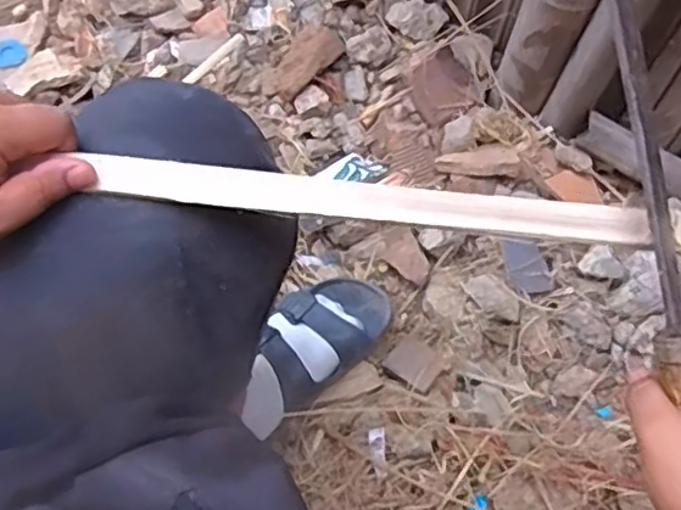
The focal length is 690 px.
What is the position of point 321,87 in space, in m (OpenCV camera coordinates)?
(-0.025, -0.214, 0.869)

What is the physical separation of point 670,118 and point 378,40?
36.3 cm

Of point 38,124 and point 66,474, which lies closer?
point 66,474

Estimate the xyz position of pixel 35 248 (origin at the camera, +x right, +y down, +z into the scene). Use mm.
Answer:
(-178, -4, 403)

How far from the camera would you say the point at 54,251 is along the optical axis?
0.402 meters

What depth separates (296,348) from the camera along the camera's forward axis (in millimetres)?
746

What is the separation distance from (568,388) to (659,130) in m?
0.312

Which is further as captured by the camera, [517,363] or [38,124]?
[517,363]

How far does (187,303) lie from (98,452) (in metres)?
0.117

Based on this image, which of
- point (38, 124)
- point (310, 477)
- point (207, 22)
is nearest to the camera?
point (38, 124)

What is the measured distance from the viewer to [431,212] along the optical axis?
0.401m

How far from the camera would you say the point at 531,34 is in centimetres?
74.8

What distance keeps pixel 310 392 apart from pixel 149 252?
1.209ft

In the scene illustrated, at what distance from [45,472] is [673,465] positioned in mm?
291

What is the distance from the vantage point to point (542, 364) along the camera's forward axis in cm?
79.9

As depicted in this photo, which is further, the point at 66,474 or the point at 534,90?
the point at 534,90

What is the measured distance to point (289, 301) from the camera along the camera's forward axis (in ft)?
2.537

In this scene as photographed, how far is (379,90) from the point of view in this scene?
0.876 metres

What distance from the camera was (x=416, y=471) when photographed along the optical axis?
714mm

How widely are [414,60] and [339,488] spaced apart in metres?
0.518

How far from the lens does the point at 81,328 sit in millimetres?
403

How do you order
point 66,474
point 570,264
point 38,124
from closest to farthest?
point 66,474 → point 38,124 → point 570,264

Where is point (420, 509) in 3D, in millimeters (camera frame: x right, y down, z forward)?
(78, 247, 690)
